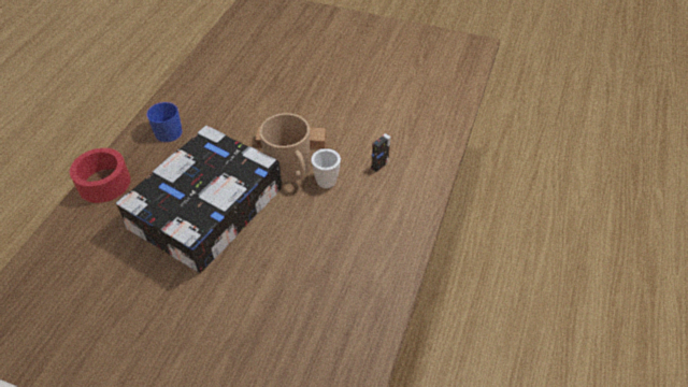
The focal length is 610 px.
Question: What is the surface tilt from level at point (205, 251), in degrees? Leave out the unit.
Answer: 90

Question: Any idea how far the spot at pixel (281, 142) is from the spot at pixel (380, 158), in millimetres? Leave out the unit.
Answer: 201

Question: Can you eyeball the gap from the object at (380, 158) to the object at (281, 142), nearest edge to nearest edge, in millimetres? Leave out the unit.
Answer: 118

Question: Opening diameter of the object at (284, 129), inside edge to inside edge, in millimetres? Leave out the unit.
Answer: 86

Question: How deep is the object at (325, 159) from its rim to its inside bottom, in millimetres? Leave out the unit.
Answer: 58

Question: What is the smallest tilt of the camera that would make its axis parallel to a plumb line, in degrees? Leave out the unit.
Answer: 41

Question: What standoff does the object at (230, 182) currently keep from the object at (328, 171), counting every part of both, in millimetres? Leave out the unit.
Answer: 60

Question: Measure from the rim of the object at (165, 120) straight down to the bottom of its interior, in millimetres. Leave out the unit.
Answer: 51

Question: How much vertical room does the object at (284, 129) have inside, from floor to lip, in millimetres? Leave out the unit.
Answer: 97

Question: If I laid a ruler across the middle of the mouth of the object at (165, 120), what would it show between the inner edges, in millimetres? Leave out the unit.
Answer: 59

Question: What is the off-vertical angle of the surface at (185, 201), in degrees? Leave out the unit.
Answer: 90

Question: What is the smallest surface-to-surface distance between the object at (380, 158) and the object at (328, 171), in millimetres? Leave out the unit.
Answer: 66

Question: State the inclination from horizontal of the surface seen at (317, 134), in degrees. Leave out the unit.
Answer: 2

